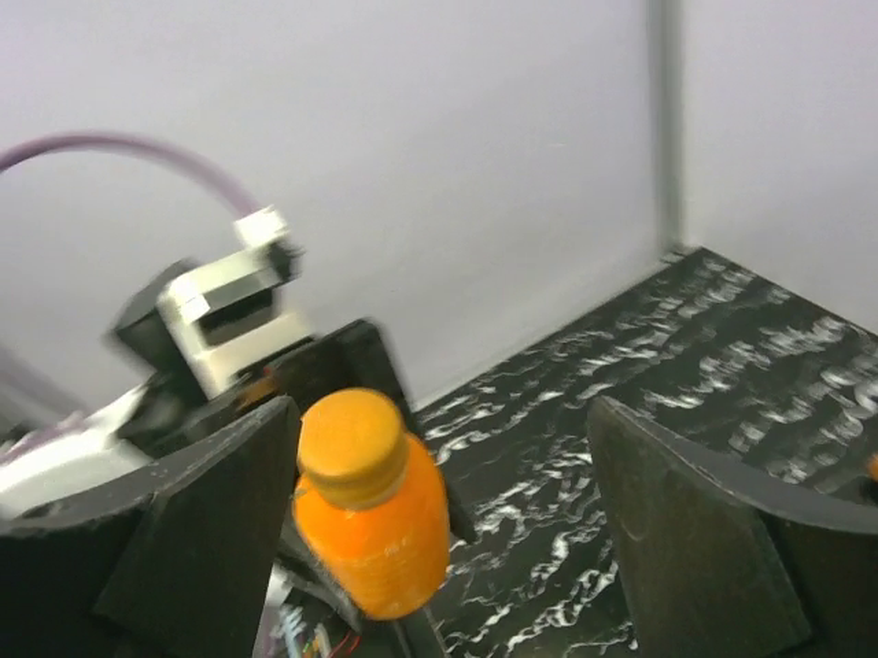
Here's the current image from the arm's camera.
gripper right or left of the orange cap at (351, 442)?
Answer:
Right
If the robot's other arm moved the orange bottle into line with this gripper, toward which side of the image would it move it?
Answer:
Right
